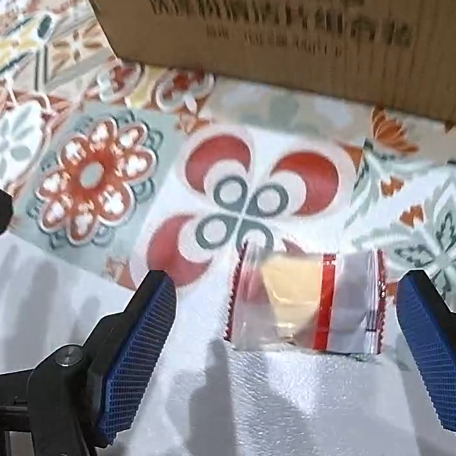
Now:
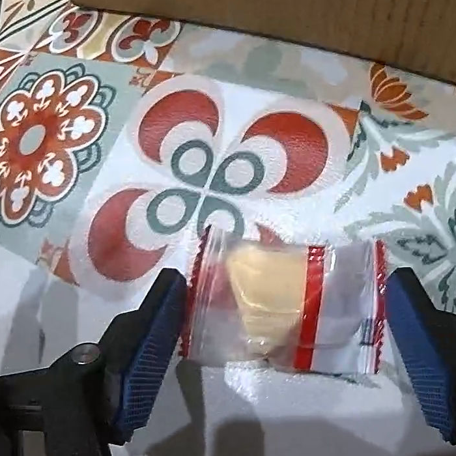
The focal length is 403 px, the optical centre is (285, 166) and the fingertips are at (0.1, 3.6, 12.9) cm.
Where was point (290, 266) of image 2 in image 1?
[309, 269]
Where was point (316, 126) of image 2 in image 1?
[329, 161]
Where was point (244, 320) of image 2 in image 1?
[274, 312]
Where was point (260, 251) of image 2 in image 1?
[285, 259]
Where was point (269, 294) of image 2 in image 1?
[292, 291]
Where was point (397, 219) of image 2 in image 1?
[394, 233]
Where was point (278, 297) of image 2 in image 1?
[299, 293]
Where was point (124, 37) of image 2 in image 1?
[166, 89]
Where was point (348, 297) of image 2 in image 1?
[354, 293]
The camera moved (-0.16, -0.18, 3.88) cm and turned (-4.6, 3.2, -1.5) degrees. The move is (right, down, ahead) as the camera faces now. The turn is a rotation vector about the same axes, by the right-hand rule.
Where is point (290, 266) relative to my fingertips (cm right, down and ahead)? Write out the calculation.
In image 1: (309, 269)
Lens distortion: small
With the camera's turn undone = (309, 269) rotated by (4.6, -3.2, 1.5) degrees = (284, 235)
Parallax in y = 235 - 266 = -31 px
Pixels from centre = 235 - 166 = 69 px
Depth = (focal length * move down - pixels from centre * move ahead) / parallax = (403 * (-0.18) - 69 * 3.88) / (-31) = (-72.54 - 267.72) / (-31) = -340.26 / (-31) = 11.0 cm
Right of the camera = (x - centre x) * depth / focal length = (290 - 285) * 11.0 / 403 = 0.1 cm
Down from the camera = (y - centre y) * depth / focal length = (266 - 166) * 11.0 / 403 = 2.7 cm
Offset = (right, down, depth) - fingertips = (0.1, 2.7, 11.0) - (0.1, 3.6, 12.9) = (0.0, -0.9, -1.9) cm
Is that point where the fingertips would close? maybe
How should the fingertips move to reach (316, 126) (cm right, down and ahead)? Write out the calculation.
In image 1: (329, 161)
Lens distortion: small
With the camera's turn undone = (329, 161) rotated by (4.6, -3.2, 1.5) degrees = (307, 129)
Parallax in x = 307 - 316 = -9 px, too small to triangulate
Depth by eye ~ 15.4 cm
Right of the camera = (x - centre x) * depth / focal length = (316 - 285) * 15.4 / 403 = 1.2 cm
Down from the camera = (y - centre y) * depth / focal length = (126 - 166) * 15.4 / 403 = -1.5 cm
Offset = (right, down, depth) - fingertips = (1.2, -1.5, 15.4) - (0.1, 3.6, 12.9) = (1.1, -5.1, 2.5) cm
Is that point where the fingertips would close? no
